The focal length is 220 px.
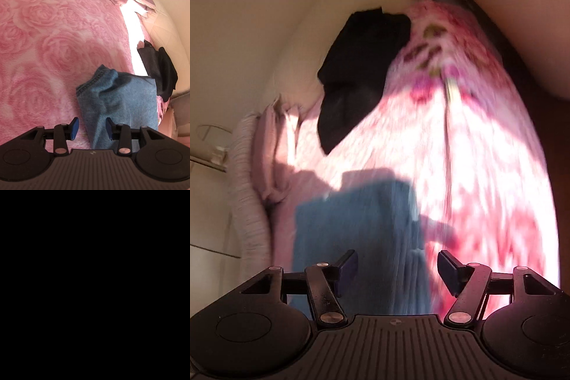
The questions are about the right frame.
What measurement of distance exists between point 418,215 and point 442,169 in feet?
0.182

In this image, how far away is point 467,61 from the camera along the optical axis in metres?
0.293

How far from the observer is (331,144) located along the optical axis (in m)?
0.512

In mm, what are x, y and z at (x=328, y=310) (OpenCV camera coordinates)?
(-17, 38, 61)

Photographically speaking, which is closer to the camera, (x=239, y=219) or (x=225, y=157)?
(x=239, y=219)

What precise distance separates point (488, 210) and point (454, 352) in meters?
0.183

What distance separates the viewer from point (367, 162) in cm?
35.4

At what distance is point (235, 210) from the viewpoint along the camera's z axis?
2.442ft

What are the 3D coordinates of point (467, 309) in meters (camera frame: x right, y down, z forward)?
(0.028, 0.038, 0.059)

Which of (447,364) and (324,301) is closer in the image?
(447,364)

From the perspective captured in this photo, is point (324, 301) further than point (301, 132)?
No

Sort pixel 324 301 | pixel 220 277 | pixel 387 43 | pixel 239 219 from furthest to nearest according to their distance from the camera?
pixel 220 277, pixel 239 219, pixel 387 43, pixel 324 301

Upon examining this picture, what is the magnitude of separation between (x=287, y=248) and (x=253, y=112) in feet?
2.093

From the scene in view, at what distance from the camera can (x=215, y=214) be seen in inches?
62.35

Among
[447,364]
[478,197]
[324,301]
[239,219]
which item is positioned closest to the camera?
[447,364]

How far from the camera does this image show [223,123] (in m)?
1.271

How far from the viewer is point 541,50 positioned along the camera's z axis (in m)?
0.367

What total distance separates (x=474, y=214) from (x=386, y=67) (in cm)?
32.9

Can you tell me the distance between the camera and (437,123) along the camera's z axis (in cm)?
25.4

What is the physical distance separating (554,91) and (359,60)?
2.002 ft

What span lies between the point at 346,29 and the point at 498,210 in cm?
60.5

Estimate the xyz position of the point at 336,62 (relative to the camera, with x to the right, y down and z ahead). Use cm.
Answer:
(-11.2, -31.6, 47.0)

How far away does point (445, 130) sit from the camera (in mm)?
242
